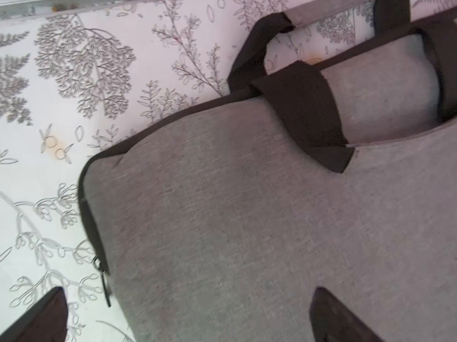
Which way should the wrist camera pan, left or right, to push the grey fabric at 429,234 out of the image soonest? left
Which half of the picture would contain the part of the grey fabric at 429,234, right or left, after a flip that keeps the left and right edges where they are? right
